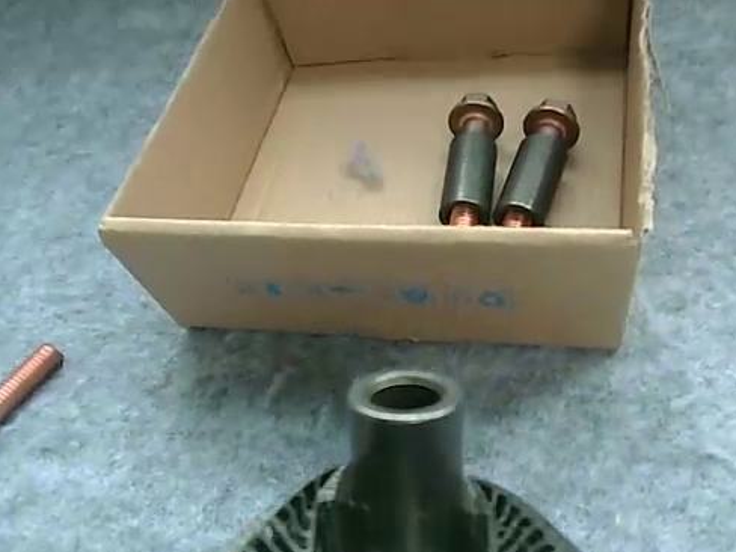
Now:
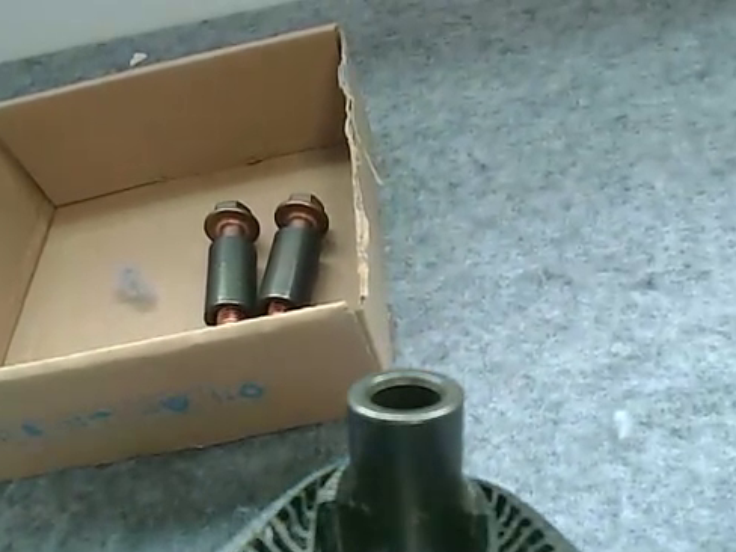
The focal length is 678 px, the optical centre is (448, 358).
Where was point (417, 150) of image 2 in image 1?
[680, 73]
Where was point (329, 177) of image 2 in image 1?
[585, 86]
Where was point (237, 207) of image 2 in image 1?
[487, 102]
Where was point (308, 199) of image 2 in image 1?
[564, 108]
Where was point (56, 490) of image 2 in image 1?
[272, 349]
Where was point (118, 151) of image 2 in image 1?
[369, 19]
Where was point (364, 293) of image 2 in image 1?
[648, 225]
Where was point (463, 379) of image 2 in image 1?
[699, 337]
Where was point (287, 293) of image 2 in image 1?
[530, 203]
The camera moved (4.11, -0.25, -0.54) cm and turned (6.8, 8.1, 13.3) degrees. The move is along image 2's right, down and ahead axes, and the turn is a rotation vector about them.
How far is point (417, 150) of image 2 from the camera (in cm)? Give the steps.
Same point in image 1: (680, 73)
Lens distortion: small
With the camera's turn undone = (680, 73) rotated by (-6.8, -8.1, -13.3) degrees = (514, 139)
Shift in x = 514 - 417 = 97 px
Pixels from centre = 514 - 448 = 66 px
Depth = (focal length · move right - pixels from centre · move ahead) / shift = (678 · 4.11 - 66 · (-0.54)) / 97 = (2786.58 - (-35.64)) / 97 = 2822.22 / 97 = 29.1 cm
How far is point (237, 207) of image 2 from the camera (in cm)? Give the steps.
Same point in image 1: (487, 102)
Lens distortion: small
With the camera's turn undone = (487, 102) rotated by (-6.8, -8.1, -13.3) degrees = (343, 197)
Shift in x = 343 - 237 = 106 px
Pixels from centre = 343 - 448 = -105 px
Depth = (focal length · move right - pixels from centre · move ahead) / shift = (678 · 4.11 - (-105) · (-0.54)) / 106 = (2786.58 - 56.7) / 106 = 2729.88 / 106 = 25.8 cm
